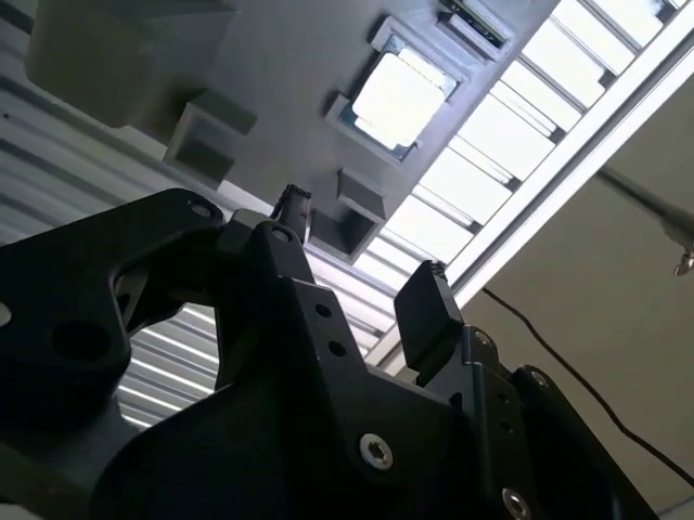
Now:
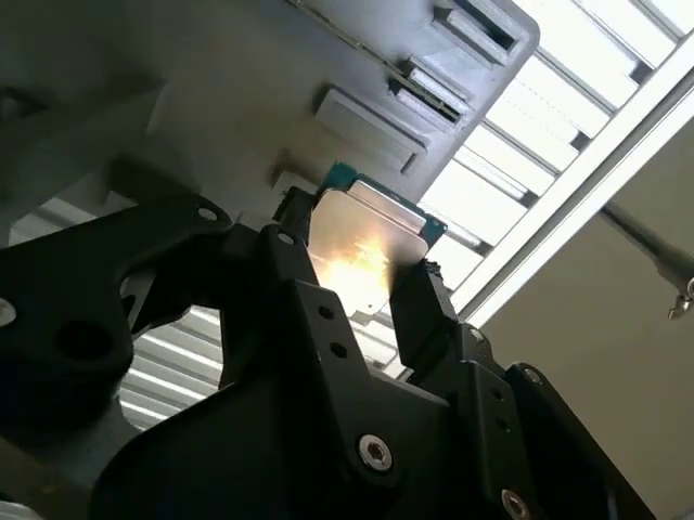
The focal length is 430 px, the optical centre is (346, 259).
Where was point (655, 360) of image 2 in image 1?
[650, 348]
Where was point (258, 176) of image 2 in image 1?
[312, 103]
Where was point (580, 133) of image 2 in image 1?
[606, 70]
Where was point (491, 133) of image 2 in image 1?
[526, 68]
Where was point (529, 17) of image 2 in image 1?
out of view
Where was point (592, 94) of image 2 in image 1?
[619, 32]
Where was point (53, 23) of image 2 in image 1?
out of view
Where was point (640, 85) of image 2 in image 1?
[664, 23]
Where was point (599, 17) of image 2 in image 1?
out of view
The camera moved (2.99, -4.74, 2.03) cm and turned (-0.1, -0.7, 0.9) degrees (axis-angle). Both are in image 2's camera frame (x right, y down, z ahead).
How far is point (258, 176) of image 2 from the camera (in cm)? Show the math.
In image 1: (312, 103)
Lens distortion: small
Corrected for the turn = (312, 103) rotated by (0.1, 0.7, -0.9) degrees = (315, 103)
Shift in y = 103 - 176 = -73 px
Pixels from centre = 103 - 259 = -156 px
Depth = (focal length · move down - pixels from centre · move ahead) / shift = (430 · (-4.74) - (-156) · 2.03) / (-73) = (-2038.2 - (-316.68)) / (-73) = -1721.52 / (-73) = 23.6 cm
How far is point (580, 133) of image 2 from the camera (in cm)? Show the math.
In image 1: (606, 70)
Lens distortion: small
Corrected for the turn = (606, 70) rotated by (0.1, 0.7, -0.9) degrees = (610, 64)
Shift in y = 64 - 133 = -69 px
Pixels from centre = 64 - 259 = -195 px
Depth = (focal length · move down - pixels from centre · move ahead) / shift = (430 · (-4.74) - (-195) · 2.03) / (-69) = (-2038.2 - (-395.85)) / (-69) = -1642.35 / (-69) = 23.8 cm
